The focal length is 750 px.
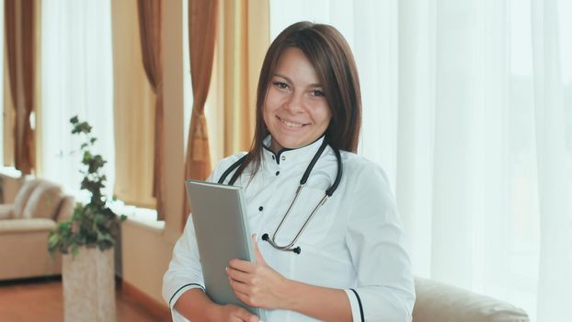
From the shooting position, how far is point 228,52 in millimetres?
4145

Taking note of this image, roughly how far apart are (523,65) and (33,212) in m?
5.55

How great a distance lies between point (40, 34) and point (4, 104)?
2.18 meters

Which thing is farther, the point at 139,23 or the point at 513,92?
the point at 139,23

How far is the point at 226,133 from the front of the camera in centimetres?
426

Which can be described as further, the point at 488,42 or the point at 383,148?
the point at 383,148

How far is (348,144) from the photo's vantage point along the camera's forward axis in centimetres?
169

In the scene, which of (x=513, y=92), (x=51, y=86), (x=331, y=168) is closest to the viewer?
(x=331, y=168)

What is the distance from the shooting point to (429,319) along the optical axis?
213cm

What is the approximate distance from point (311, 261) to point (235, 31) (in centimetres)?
268

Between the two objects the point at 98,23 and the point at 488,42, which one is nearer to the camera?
the point at 488,42

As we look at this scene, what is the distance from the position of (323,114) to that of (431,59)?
3.99ft

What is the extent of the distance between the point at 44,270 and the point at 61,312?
118 cm

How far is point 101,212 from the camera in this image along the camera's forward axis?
192 inches

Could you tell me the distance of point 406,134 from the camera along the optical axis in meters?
2.82

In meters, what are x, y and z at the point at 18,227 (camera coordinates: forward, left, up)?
(6.34, 2.25, -0.56)

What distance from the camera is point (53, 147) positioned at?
7918 mm

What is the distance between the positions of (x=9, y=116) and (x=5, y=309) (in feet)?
16.1

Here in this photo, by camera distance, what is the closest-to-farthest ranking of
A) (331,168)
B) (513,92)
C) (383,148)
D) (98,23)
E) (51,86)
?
1. (331,168)
2. (513,92)
3. (383,148)
4. (98,23)
5. (51,86)

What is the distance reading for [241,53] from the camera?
13.3 ft

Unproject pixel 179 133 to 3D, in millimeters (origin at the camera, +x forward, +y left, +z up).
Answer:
(4809, 678, 173)

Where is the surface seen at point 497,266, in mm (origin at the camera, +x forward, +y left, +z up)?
(2496, -699, -349)

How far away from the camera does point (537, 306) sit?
230cm
